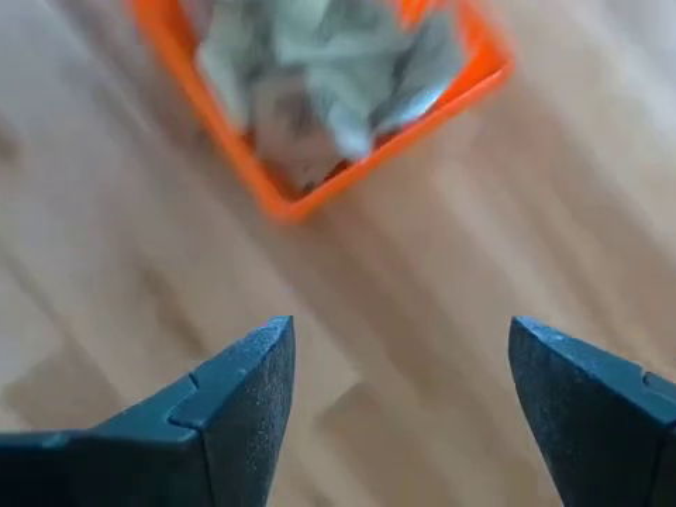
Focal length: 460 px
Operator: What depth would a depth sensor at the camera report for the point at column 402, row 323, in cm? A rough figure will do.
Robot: 22
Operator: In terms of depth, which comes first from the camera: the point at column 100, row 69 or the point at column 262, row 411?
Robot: point at column 262, row 411
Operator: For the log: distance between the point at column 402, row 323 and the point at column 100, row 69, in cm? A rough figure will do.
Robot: 19
